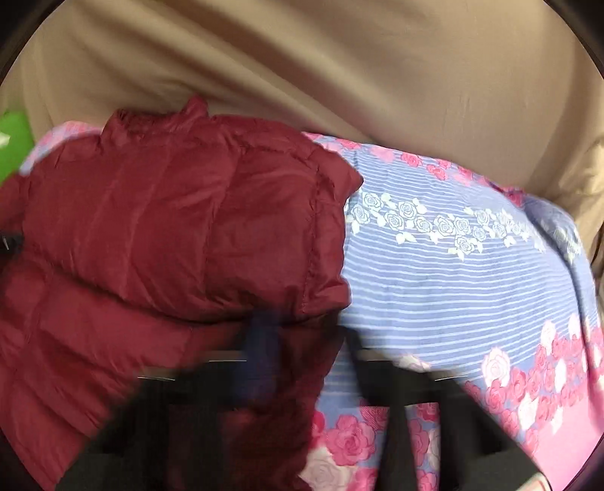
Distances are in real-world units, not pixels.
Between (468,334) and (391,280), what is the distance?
0.09m

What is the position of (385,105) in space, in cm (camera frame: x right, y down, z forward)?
(10.7, -18.1, 22.9)

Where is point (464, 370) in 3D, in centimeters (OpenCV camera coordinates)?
(13.1, 9.3, 13.1)

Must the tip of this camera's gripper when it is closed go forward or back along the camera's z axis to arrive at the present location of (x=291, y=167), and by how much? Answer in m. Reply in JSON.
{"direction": "forward", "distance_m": 0.036}

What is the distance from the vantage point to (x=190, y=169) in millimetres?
164

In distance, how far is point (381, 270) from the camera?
181 mm

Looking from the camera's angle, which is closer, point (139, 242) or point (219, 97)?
point (139, 242)

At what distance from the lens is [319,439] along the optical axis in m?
0.11

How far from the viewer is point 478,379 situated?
0.12m

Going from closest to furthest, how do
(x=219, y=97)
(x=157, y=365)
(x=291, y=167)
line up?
(x=157, y=365) < (x=291, y=167) < (x=219, y=97)

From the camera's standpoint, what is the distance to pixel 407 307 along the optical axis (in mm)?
164

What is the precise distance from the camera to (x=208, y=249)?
13.6 cm

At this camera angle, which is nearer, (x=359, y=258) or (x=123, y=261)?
(x=123, y=261)

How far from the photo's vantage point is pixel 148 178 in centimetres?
16.4

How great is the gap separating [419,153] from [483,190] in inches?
4.63

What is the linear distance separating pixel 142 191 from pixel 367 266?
0.652 ft

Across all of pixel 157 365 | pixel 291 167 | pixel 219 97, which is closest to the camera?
pixel 157 365

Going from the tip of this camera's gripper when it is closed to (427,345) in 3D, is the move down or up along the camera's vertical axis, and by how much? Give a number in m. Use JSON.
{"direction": "down", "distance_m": 0.034}

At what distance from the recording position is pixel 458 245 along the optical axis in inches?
7.80

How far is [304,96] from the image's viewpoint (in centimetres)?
23.3

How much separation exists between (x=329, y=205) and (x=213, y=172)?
0.303ft

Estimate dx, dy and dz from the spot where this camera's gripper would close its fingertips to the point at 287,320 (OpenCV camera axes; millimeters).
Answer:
(-8, 4, 7)

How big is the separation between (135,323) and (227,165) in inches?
5.38

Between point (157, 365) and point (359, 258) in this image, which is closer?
point (157, 365)

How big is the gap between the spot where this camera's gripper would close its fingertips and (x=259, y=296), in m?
0.03

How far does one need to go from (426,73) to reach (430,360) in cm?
29.9

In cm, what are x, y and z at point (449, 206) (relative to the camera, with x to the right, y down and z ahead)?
(17.9, -5.6, 23.0)
